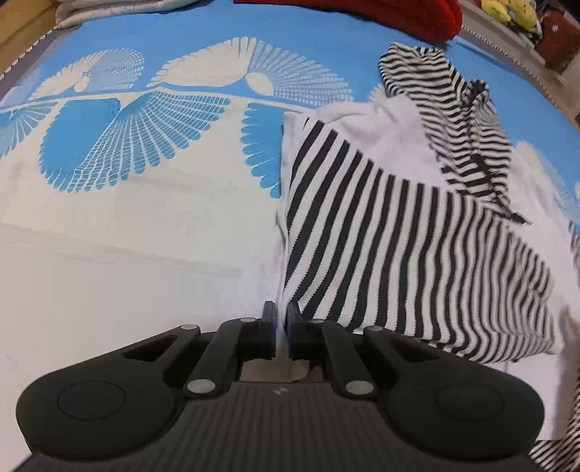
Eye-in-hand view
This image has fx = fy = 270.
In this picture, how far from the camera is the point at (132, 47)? 33.6 centimetres
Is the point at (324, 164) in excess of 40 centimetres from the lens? no
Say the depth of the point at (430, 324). 20.1 centimetres
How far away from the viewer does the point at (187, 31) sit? 36.0 centimetres
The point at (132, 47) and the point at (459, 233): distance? 58.3 centimetres
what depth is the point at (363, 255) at 22.3 centimetres
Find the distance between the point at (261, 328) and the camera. 10.7 centimetres
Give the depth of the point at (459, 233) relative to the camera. 23.8 centimetres
